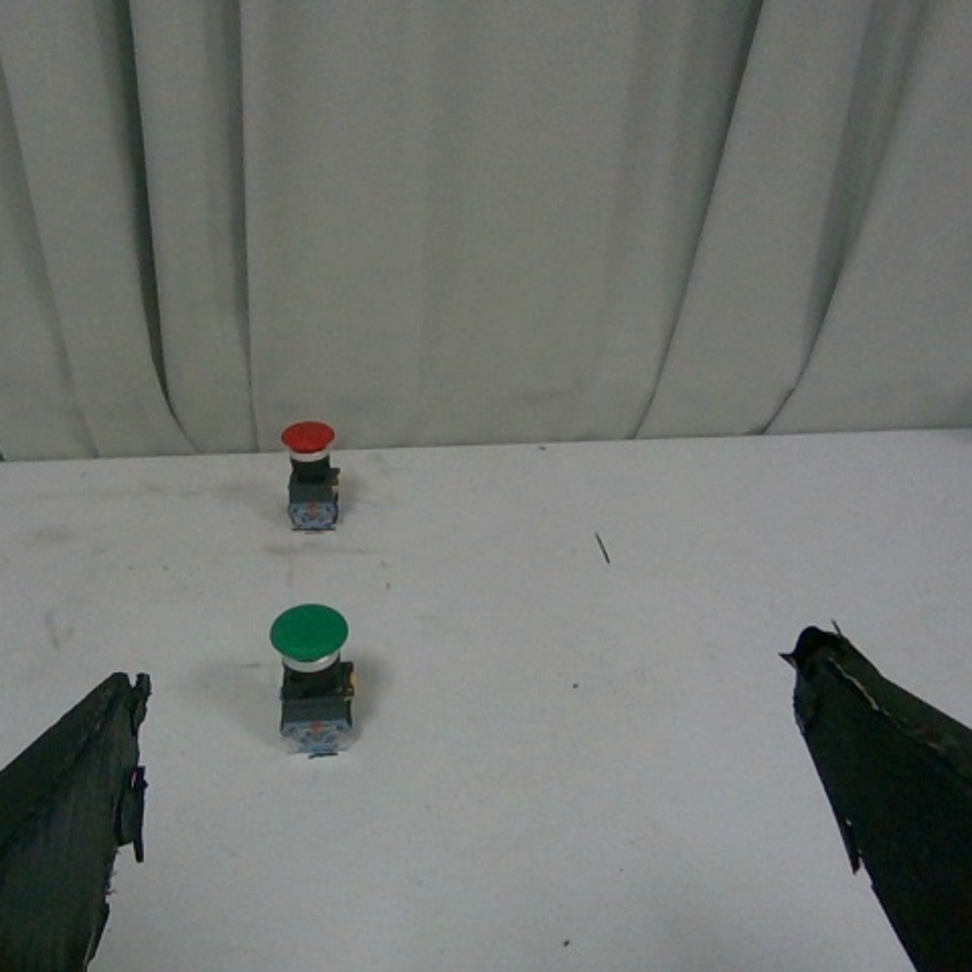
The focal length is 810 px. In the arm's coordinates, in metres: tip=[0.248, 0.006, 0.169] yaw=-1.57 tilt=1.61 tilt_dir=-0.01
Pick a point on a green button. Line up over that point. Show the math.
Green button: pixel (310, 632)
Where the gripper would land: below the image
Error right in the image: about -0.043 m
Error up in the image: about 0.242 m
Image right, in the arm's axes = (cos(yaw), sin(yaw)) = (cos(-1.57), sin(-1.57)) = (0.001, -1.000)
Image up, in the arm's axes = (-sin(yaw), cos(yaw)) = (1.000, 0.001)
Move = error right * image right + error up * image up = -0.043 * (0.001, -1.000) + 0.242 * (1.000, 0.001) = (0.242, 0.043) m
Goal = tip + move = (0.248, 0.006) + (0.242, 0.043) = (0.490, 0.049) m
Distance to move = sqrt(0.242^2 + 0.043^2) = 0.246 m
Lined up before moving (within 0.02 m)? 0.246 >= 0.02, so no
